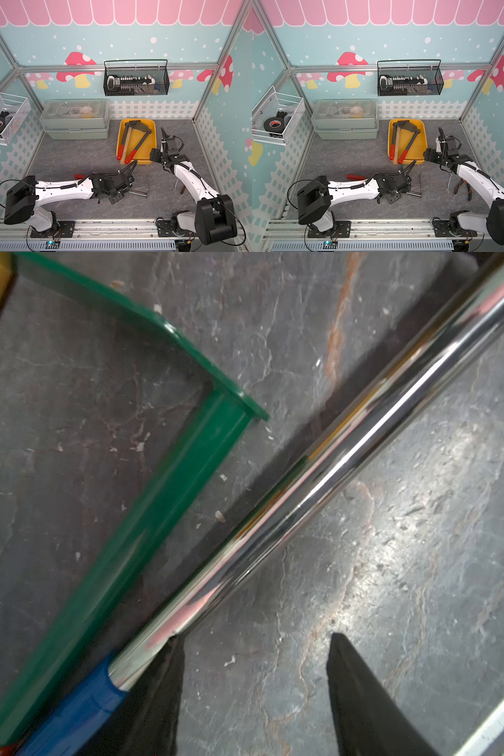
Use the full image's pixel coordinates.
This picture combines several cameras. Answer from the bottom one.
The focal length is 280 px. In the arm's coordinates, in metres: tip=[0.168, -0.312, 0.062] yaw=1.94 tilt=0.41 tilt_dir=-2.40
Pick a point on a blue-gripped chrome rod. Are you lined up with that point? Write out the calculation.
Blue-gripped chrome rod: at (349, 448)
Spot straight below the gripper: (269, 591)
Error right in the picture ≈ 0.035 m
Error up in the picture ≈ 0.067 m
Picture right, in the arm's axes = (cos(yaw), sin(yaw)) = (cos(1.94), sin(1.94)) = (-0.361, 0.933)
Picture up, in the arm's axes = (-sin(yaw), cos(yaw)) = (-0.933, -0.361)
Move = error right · picture right + error up · picture up = 0.035 · (-0.361, 0.933) + 0.067 · (-0.933, -0.361) = (-0.075, 0.008) m
Goal = tip + move = (0.168, -0.312) + (-0.075, 0.008) = (0.093, -0.304) m
Distance to move = √((-0.075)² + 0.008²) = 0.075 m
Lined up (within 0.02 m)? 0.075 ≥ 0.02, so no
